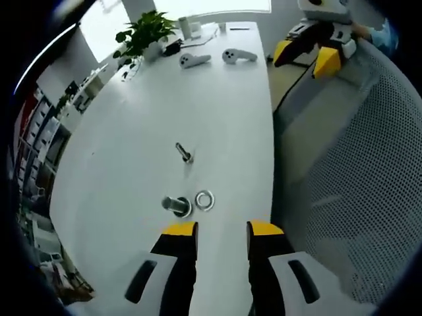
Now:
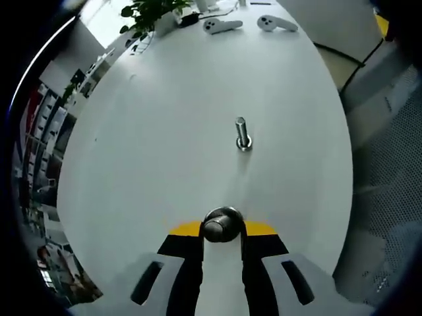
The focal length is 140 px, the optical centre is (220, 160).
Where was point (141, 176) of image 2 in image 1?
[125, 180]
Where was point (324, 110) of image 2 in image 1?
[256, 130]
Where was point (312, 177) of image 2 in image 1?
[236, 180]
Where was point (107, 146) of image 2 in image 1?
[101, 157]
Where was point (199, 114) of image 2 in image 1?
[165, 138]
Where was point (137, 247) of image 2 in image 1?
[118, 231]
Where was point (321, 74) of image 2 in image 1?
[264, 100]
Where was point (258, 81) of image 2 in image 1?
[208, 112]
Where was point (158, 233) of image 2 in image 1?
[134, 218]
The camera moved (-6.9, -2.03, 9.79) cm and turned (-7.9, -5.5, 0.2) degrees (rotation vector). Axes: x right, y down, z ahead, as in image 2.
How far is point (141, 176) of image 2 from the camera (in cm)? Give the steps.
Match in image 1: (125, 180)
Lens distortion: too large to triangulate
Depth by eye ≈ 21.7 cm
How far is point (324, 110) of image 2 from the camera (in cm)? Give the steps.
Match in image 1: (256, 130)
Lens distortion: too large to triangulate
Depth by eye ≈ 17.5 cm
